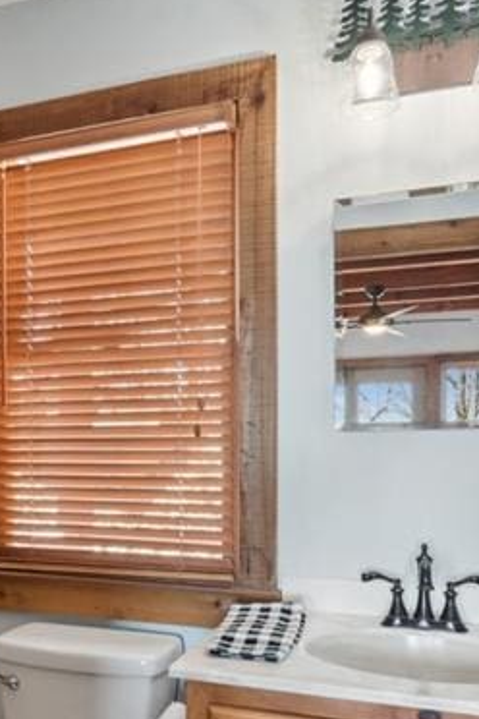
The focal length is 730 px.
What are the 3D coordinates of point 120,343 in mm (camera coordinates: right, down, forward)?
(-315, -38, 1919)

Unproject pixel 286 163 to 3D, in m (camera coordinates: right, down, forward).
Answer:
(0.10, -0.45, 1.87)

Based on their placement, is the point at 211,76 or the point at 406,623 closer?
the point at 406,623

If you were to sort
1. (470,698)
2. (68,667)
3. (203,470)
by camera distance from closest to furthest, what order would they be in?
(470,698), (68,667), (203,470)

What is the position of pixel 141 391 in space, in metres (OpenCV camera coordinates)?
(-0.26, 0.09, 1.89)

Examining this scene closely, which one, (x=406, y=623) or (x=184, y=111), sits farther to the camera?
(x=184, y=111)

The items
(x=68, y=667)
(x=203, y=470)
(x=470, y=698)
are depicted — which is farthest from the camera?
(x=203, y=470)

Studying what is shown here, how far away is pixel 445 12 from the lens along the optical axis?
182 cm

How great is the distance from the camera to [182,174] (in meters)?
1.94

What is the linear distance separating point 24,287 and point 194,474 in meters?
0.71

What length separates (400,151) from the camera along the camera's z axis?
181cm

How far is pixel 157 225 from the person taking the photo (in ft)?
6.34

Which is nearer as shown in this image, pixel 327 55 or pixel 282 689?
pixel 282 689

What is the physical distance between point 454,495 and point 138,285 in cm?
93

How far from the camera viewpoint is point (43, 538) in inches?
75.1

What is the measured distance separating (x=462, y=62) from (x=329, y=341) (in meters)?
0.65

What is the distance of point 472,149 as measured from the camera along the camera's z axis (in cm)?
177

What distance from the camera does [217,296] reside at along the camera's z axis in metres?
1.87

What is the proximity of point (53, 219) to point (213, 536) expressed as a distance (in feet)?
3.14

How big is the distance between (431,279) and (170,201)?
67 cm

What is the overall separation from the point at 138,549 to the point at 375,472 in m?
0.63

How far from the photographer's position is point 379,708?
3.78 ft

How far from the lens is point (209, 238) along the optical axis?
1.89 meters
